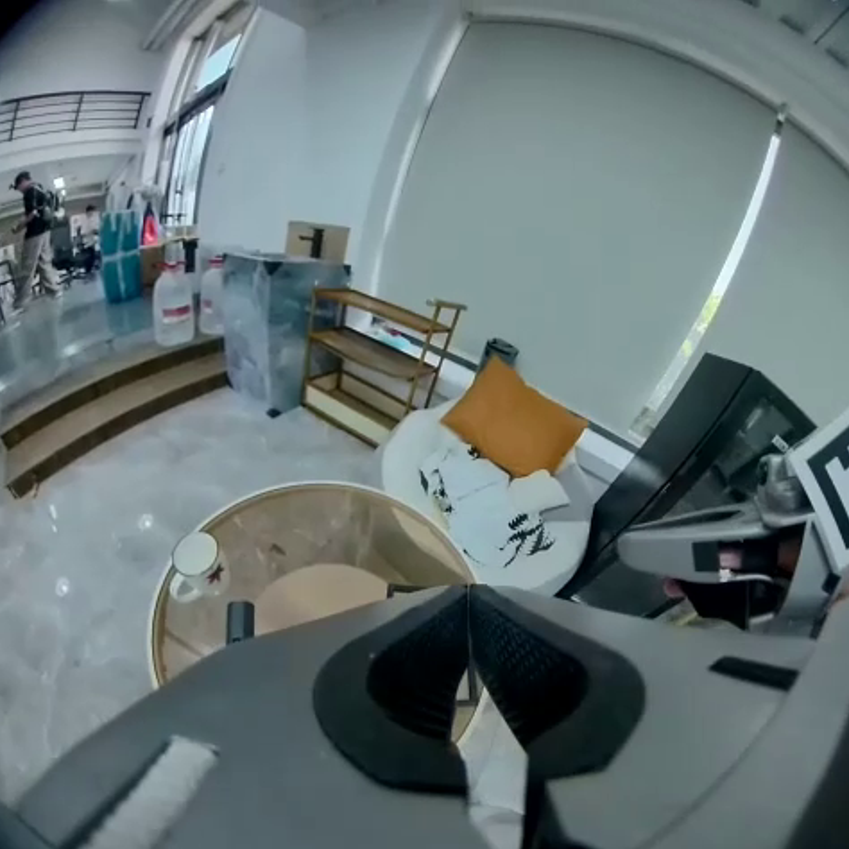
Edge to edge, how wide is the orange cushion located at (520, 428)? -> I'd say 0.360 meters.
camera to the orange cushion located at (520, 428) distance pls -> I'd say 1.147 meters.
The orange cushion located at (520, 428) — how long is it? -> around 0.521 meters
